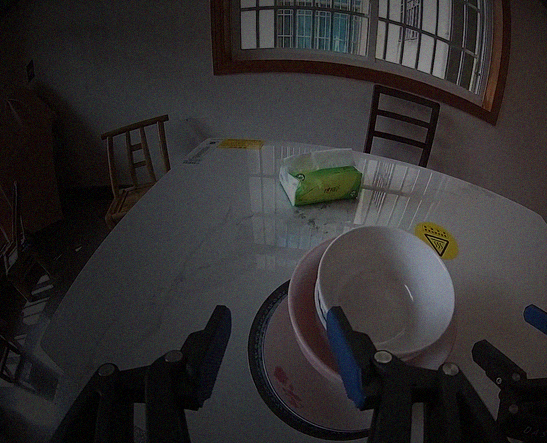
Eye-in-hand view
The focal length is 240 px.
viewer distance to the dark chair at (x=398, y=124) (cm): 102
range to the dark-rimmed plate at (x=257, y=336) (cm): 21
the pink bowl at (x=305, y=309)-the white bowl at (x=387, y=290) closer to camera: pink bowl
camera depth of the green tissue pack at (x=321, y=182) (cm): 40
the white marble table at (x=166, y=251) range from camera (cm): 35
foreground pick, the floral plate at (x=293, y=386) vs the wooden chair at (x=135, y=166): floral plate
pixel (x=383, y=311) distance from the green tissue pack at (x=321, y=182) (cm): 27
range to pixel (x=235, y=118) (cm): 118
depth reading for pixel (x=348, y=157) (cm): 42
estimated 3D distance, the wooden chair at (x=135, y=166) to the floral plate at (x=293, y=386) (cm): 134
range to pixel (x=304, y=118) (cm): 112
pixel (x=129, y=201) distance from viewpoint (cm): 111
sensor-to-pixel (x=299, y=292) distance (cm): 17
